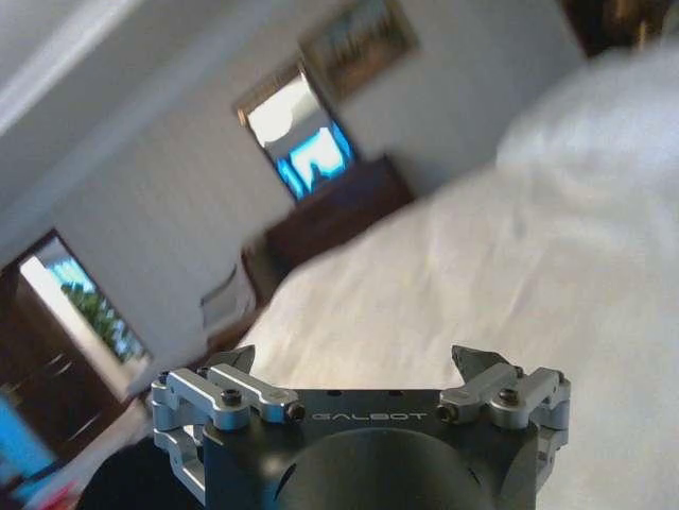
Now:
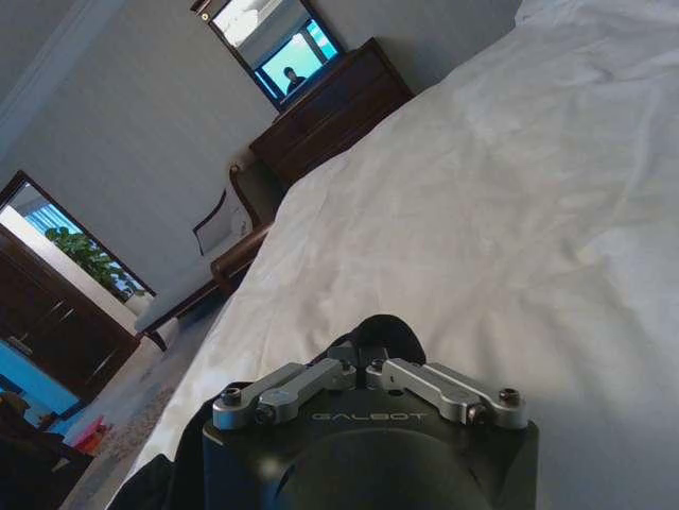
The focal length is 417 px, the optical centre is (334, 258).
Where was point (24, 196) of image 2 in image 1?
[51, 250]
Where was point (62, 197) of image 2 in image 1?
[85, 255]
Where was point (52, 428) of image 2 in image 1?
[20, 489]
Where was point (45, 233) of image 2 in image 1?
[61, 286]
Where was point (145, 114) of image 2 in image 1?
[176, 192]
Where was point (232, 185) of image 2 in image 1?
[243, 266]
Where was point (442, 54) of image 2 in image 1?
[448, 171]
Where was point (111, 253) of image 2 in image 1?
[119, 313]
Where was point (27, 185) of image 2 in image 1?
[56, 241]
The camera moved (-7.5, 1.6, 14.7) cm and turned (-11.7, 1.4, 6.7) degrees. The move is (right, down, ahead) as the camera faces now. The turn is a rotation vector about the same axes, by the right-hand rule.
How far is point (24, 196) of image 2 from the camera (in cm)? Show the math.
Match in image 1: (51, 250)
Lens distortion: small
Corrected for the turn = (51, 250) rotated by (11.7, -1.4, -6.7) degrees = (27, 198)
Parallax in x = 27 − 24 = 3 px, too small to triangulate
Estimated depth ≈ 397.7 cm
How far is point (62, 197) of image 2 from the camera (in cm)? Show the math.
Match in image 1: (85, 255)
Lens distortion: small
Corrected for the turn = (85, 255) rotated by (11.7, -1.4, -6.7) degrees = (63, 199)
Parallax in y = 199 − 197 = 2 px, too small to triangulate
Estimated depth ≈ 393.5 cm
